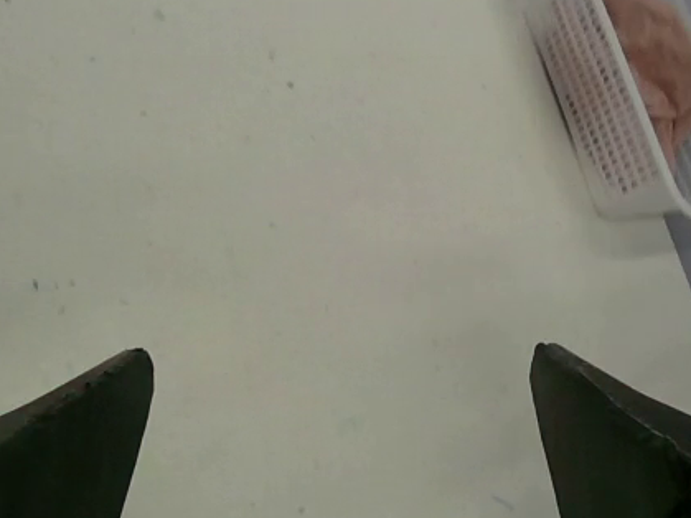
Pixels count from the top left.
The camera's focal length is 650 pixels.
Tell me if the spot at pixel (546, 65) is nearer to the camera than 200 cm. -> Yes.
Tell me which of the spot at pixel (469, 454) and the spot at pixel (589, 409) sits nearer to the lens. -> The spot at pixel (589, 409).
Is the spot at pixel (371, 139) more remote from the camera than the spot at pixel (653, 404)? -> Yes.
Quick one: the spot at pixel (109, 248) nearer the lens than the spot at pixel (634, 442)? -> No.
